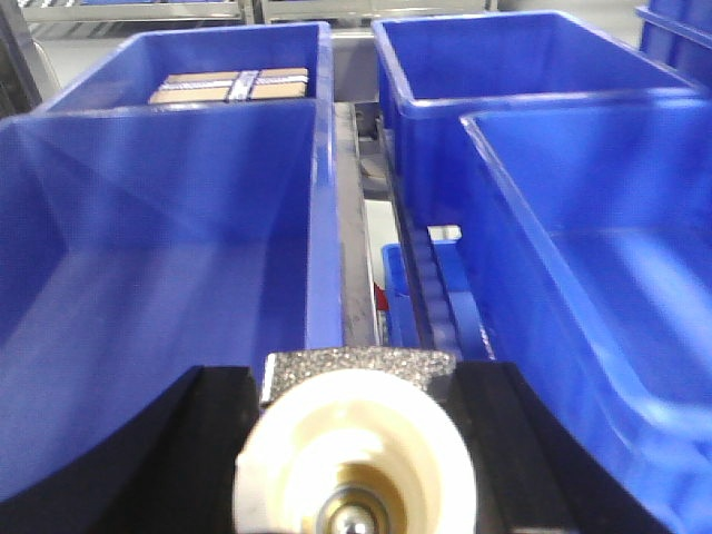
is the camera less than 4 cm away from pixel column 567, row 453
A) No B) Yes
A
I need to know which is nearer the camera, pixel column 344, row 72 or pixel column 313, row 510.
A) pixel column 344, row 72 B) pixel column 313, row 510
B
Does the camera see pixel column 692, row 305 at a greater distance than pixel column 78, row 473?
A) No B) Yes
B
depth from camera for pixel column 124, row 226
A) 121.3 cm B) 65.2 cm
B
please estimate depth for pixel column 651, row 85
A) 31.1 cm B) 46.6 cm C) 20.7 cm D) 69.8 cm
D
